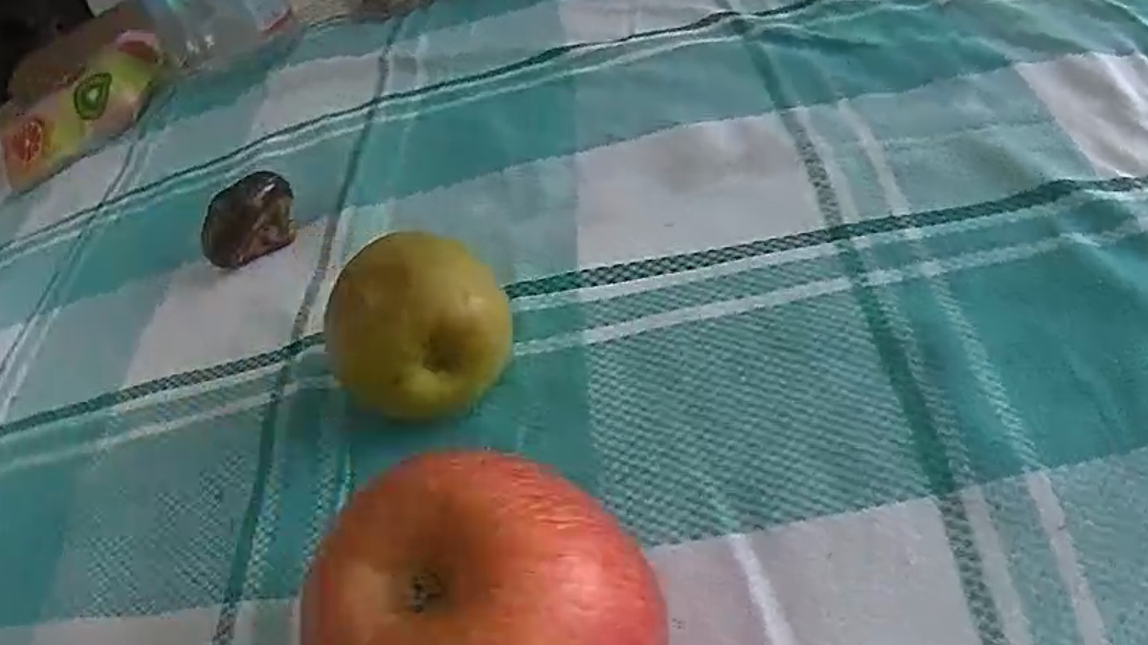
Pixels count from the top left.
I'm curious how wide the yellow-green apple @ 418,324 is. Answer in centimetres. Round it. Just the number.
5
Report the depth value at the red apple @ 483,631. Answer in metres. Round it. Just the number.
0.13
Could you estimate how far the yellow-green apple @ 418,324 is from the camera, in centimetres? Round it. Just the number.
21
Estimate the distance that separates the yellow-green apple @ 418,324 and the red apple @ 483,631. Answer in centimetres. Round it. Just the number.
10
